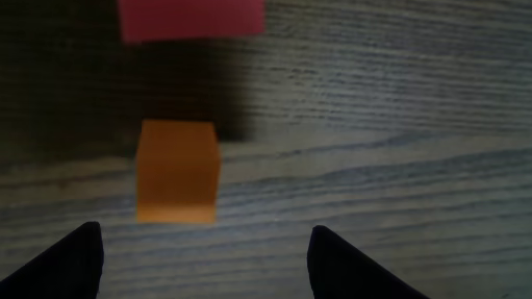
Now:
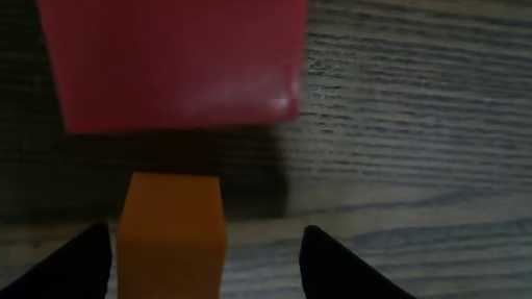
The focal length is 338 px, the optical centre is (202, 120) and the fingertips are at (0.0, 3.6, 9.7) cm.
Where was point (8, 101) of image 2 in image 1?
[42, 60]
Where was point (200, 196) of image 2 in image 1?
[197, 133]
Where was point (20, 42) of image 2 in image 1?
[53, 10]
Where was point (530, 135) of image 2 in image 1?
[457, 86]
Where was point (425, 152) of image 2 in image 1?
[377, 101]
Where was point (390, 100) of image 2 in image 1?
[347, 57]
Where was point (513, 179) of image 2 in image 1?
[447, 123]
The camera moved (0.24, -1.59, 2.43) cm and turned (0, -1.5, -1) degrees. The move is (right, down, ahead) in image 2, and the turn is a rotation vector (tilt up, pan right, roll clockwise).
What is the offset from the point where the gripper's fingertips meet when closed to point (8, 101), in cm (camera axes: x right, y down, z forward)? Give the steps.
Match in image 1: (42, 60)
Lens distortion: small
Without the rotation = (42, 60) rotated by (0, 1.5, 1) degrees = (54, 58)
Shift in x = 54 - 8 = 46 px
Pixels from centre = 54 - 202 = -148 px
Depth = (focal length * move right - pixels from centre * move ahead) / shift = (338 * 0.24 - (-148) * 2.43) / 46 = (81.12 - (-359.64)) / 46 = 440.76 / 46 = 9.6 cm
Right of the camera = (x - centre x) * depth / focal length = (8 - 202) * 9.6 / 338 = -5.5 cm
Down from the camera = (y - centre y) * depth / focal length = (101 - 120) * 9.6 / 338 = -0.5 cm
Offset = (right, down, depth) - fingertips = (-5.5, -0.5, 9.6) - (0.0, 3.6, 9.7) = (-5.5, -4.1, -0.1) cm
Between the fingers? no
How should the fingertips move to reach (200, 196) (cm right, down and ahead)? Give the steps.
Match in image 1: (197, 133)
Lens distortion: small
Without the rotation = (197, 133) rotated by (0, 1.5, 1) degrees = (206, 133)
Shift in y = 133 - 196 = -63 px
Pixels from centre = 133 - 120 = 13 px
Depth = (focal length * move down - pixels from centre * move ahead) / shift = (338 * (-1.59) - 13 * 2.43) / (-63) = (-537.42 - 31.59) / (-63) = -569.01 / (-63) = 9.0 cm
Right of the camera = (x - centre x) * depth / focal length = (200 - 202) * 9.0 / 338 = -0.1 cm
Down from the camera = (y - centre y) * depth / focal length = (196 - 120) * 9.0 / 338 = 2.0 cm
Offset = (right, down, depth) - fingertips = (-0.1, 2.0, 9.0) - (0.0, 3.6, 9.7) = (-0.1, -1.6, -0.7) cm
Between the fingers? maybe
